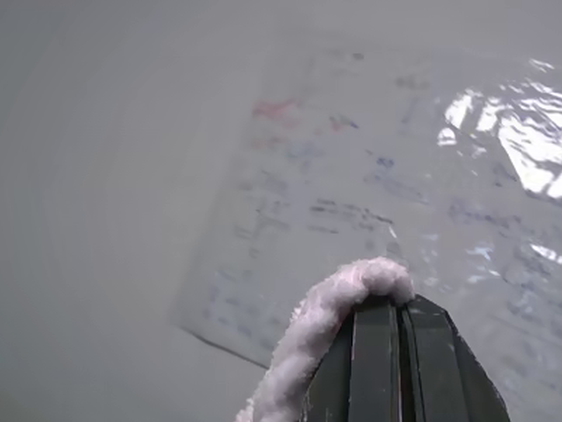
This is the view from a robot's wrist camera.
Depth-wise, of the surface at (35, 4) and the surface at (200, 405), the nearer is the surface at (200, 405).
The estimated depth of the surface at (335, 215) from the camera is 1.3 m.
From where the picture was taken, the surface at (37, 391) is about 1.5 m away.
A straight line from the surface at (219, 24) to the surface at (35, 4) would be 0.6 m long.
The estimated depth of the surface at (11, 85) from the camera is 1.7 m.
From the surface at (11, 85) to the surface at (51, 235) it is 0.5 m.
